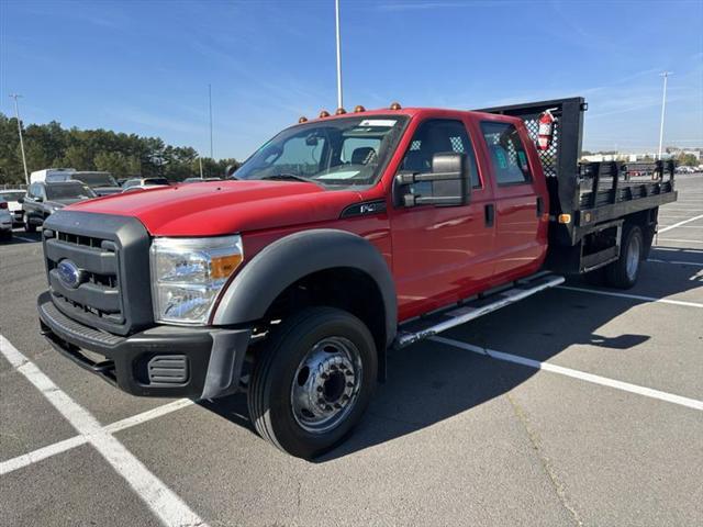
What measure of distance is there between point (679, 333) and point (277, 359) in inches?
169

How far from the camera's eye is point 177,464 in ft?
9.46

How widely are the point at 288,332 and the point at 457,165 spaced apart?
138 centimetres

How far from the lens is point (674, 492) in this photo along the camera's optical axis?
8.31ft

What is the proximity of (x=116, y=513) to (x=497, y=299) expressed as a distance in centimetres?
317

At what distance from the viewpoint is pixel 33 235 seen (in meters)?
16.5

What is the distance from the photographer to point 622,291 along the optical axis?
6793 mm

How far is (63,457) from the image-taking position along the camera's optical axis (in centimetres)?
296

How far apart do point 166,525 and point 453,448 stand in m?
1.58

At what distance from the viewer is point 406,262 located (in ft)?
11.3

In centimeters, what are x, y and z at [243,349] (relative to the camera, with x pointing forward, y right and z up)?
(249, -53, -42)

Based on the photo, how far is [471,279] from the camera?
4.10 metres

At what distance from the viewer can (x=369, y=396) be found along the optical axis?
10.3ft

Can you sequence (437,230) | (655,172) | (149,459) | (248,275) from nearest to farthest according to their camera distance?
(248,275)
(149,459)
(437,230)
(655,172)

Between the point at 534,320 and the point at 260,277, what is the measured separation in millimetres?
3920

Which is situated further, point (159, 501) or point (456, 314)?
point (456, 314)

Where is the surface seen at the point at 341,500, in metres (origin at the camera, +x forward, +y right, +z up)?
(2.54, -0.05, -1.17)

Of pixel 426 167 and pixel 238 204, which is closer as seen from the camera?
pixel 238 204

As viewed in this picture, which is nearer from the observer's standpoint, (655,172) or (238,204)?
(238,204)

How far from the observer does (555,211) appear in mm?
5160

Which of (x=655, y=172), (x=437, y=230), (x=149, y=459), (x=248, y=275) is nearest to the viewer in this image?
(x=248, y=275)

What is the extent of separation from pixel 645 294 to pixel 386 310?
4.94 metres

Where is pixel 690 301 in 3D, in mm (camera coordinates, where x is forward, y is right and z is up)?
(6230, 4115, -460)
